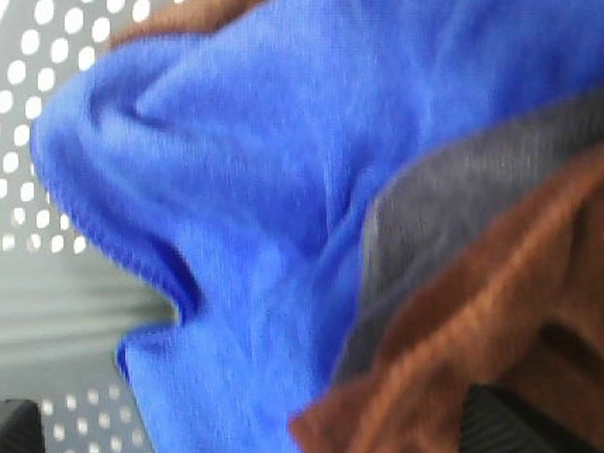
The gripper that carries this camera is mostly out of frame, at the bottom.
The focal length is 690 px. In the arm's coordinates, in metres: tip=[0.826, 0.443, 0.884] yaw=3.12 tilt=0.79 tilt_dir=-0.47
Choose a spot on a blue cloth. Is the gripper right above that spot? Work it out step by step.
Blue cloth: at (262, 165)
Where the gripper would land: (349, 407)
Error right in the picture ≈ -0.063 m
Error up in the picture ≈ 0.058 m
Picture right, in the arm's axes = (cos(yaw), sin(yaw)) = (cos(3.12), sin(3.12)) = (-1.000, 0.022)
Picture up, in the arm's axes = (-sin(yaw), cos(yaw)) = (-0.022, -1.000)
Move = error right × picture right + error up × picture up = -0.063 × (-1.000, 0.022) + 0.058 × (-0.022, -1.000) = (0.062, -0.059) m
Target = tip + move = (0.826, 0.443) + (0.062, -0.059) = (0.888, 0.384) m
Length of the move = √(0.062² + (-0.059)²) = 0.086 m
Lined up (within 0.02 m)? 0.086 ≥ 0.02, so no
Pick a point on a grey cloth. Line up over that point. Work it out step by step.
Grey cloth: at (459, 179)
Where the gripper would land: (349, 407)
Error right in the picture ≈ 0.004 m
Error up in the picture ≈ 0.050 m
Picture right, in the arm's axes = (cos(yaw), sin(yaw)) = (cos(3.12), sin(3.12)) = (-1.000, 0.022)
Picture up, in the arm's axes = (-sin(yaw), cos(yaw)) = (-0.022, -1.000)
Move = error right × picture right + error up × picture up = 0.004 × (-1.000, 0.022) + 0.050 × (-0.022, -1.000) = (-0.005, -0.050) m
Target = tip + move = (0.826, 0.443) + (-0.005, -0.050) = (0.821, 0.393) m
Length of the move = √((-0.005)² + (-0.050)²) = 0.050 m
Lined up already (within 0.02 m)? 0.050 ≥ 0.02, so no
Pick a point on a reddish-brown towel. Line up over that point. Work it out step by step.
Reddish-brown towel: at (530, 277)
Where the gripper would land: (349, 407)
Error right in the picture ≈ 0.033 m
Error up in the picture ≈ 0.030 m
Picture right, in the arm's axes = (cos(yaw), sin(yaw)) = (cos(3.12), sin(3.12)) = (-1.000, 0.022)
Picture up, in the arm's axes = (-sin(yaw), cos(yaw)) = (-0.022, -1.000)
Move = error right × picture right + error up × picture up = 0.033 × (-1.000, 0.022) + 0.030 × (-0.022, -1.000) = (-0.034, -0.029) m
Target = tip + move = (0.826, 0.443) + (-0.034, -0.029) = (0.792, 0.414) m
Length of the move = √((-0.034)² + (-0.029)²) = 0.045 m
Lined up already (within 0.02 m)? 0.045 ≥ 0.02, so no
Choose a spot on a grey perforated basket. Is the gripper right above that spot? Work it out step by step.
Grey perforated basket: at (9, 305)
Where the gripper would land: (349, 407)
Error right in the picture ≈ -0.157 m
Error up in the picture ≈ 0.007 m
Picture right, in the arm's axes = (cos(yaw), sin(yaw)) = (cos(3.12), sin(3.12)) = (-1.000, 0.022)
Picture up, in the arm's axes = (-sin(yaw), cos(yaw)) = (-0.022, -1.000)
Move = error right × picture right + error up × picture up = -0.157 × (-1.000, 0.022) + 0.007 × (-0.022, -1.000) = (0.157, -0.010) m
Target = tip + move = (0.826, 0.443) + (0.157, -0.010) = (0.983, 0.433) m
Length of the move = √(0.157² + (-0.010)²) = 0.157 m
Lined up (within 0.02 m)? 0.157 ≥ 0.02, so no
